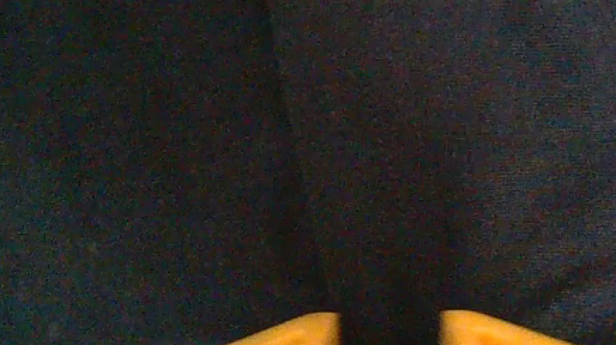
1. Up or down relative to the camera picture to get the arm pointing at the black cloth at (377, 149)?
Up.
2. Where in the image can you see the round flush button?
I can't spot any round flush button.
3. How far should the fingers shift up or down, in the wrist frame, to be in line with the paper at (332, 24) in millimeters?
No paper in view, so I can't say.
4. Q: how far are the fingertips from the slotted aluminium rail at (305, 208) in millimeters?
I don't see the slotted aluminium rail anywhere in the frame.
